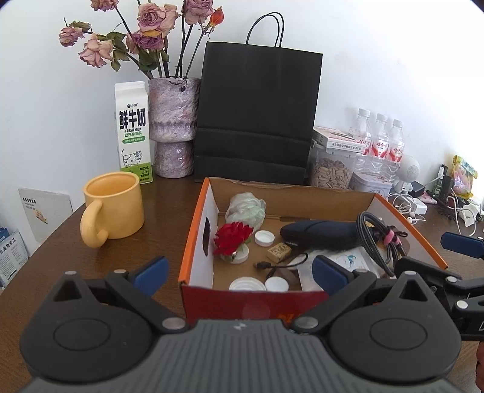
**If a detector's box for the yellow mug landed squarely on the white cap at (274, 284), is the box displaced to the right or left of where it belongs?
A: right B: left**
A

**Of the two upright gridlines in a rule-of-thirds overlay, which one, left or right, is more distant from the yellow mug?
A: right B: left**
A

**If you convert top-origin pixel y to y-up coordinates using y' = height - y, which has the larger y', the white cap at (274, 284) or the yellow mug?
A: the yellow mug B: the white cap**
A

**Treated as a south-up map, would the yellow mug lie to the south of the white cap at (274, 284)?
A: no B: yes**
B

